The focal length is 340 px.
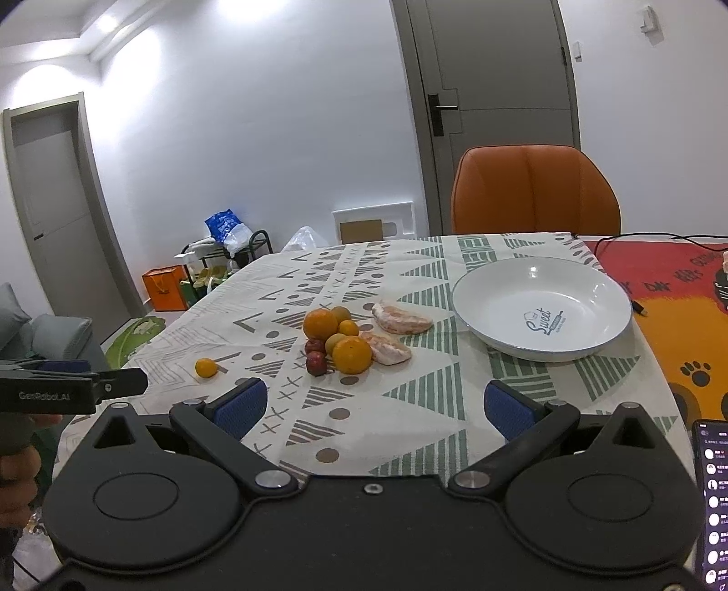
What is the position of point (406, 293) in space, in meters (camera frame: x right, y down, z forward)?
(0.044, -0.009, 0.460)

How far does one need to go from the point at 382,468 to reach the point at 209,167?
2.23m

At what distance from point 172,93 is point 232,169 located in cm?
77.5

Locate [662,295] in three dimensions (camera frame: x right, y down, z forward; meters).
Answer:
(0.408, -0.007, 0.350)

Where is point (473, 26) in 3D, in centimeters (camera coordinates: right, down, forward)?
(50.8, -139.9, 125.7)

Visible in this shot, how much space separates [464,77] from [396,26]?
456mm

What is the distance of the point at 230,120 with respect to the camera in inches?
68.31

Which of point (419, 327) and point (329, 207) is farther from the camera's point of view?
point (329, 207)

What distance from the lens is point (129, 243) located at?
7.455 ft

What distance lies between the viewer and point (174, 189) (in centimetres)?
203.0

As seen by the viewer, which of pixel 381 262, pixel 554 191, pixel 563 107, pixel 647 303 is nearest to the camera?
pixel 647 303

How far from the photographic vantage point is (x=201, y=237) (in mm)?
2165

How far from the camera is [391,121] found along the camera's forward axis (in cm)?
160.7

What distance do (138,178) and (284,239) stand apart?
1.38 meters

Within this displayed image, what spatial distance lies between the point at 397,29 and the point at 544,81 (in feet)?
2.63

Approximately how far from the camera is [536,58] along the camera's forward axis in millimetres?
1264

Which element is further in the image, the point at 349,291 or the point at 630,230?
the point at 630,230

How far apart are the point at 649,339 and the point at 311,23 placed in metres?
2.02

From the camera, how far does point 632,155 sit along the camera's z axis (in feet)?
3.09

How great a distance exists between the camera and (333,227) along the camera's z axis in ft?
6.43

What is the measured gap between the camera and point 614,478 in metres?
0.05

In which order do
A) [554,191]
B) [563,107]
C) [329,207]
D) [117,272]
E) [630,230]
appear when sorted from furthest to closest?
[117,272] → [329,207] → [563,107] → [630,230] → [554,191]
